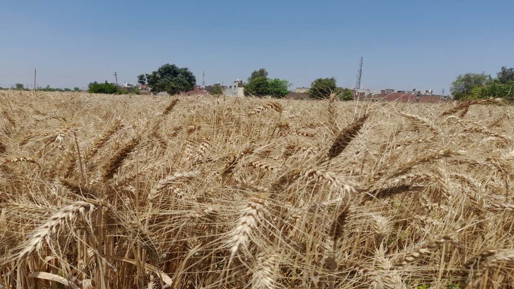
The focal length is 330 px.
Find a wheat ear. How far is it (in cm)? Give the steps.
Location: (55, 224)
Edges: (15, 255), (103, 201)
Span in the image = √((103 - 15)² + (255 - 201)²) = 103 px
Physical span ≈ 10.5 cm
Depth = focal length · physical span / span in the image = 330 · 10.5 / 103 = 33.6 cm
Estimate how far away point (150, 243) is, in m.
0.394
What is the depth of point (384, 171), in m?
0.367
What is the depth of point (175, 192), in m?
0.456
